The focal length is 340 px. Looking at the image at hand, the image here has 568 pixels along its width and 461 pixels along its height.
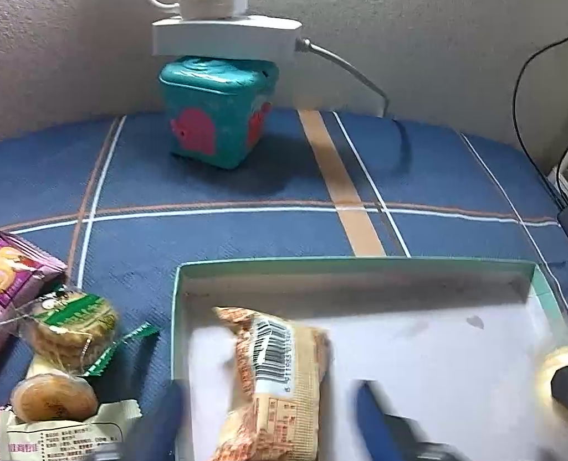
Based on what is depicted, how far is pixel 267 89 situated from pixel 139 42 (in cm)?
14.7

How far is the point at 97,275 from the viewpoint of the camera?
0.655 ft

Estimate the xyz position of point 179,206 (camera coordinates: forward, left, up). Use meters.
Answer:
(0.250, 0.078, 0.020)

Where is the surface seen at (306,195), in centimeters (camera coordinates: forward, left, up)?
(27.9, -1.8, 2.9)

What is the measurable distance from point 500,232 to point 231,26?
0.312m

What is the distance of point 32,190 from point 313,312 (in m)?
0.263

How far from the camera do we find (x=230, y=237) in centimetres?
23.8

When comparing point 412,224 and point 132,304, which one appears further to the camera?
point 412,224

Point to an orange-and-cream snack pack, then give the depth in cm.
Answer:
[275, 396], 12.8 cm

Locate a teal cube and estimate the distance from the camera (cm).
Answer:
(216, 111), 24.4 cm

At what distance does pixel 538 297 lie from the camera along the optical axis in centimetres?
23.4

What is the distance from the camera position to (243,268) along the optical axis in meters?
0.189

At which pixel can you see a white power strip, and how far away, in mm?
(225, 34), 227 mm

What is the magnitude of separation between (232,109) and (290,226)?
99mm

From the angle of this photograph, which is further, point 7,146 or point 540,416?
point 7,146

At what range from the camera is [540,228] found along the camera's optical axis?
1.109ft

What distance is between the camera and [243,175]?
28.4cm

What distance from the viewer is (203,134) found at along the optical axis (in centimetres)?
26.5

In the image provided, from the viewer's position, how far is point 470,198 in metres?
0.330

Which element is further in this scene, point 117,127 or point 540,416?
point 117,127
